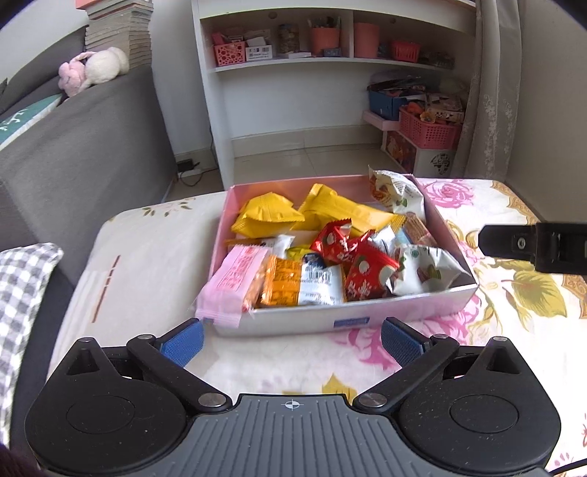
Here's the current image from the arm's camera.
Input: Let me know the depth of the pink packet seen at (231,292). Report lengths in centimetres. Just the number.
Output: 20.5
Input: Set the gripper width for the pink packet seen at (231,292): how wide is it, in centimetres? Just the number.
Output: 4.3
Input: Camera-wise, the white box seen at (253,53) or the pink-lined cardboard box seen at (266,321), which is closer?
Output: pink-lined cardboard box
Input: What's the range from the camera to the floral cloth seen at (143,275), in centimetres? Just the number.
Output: 30.9
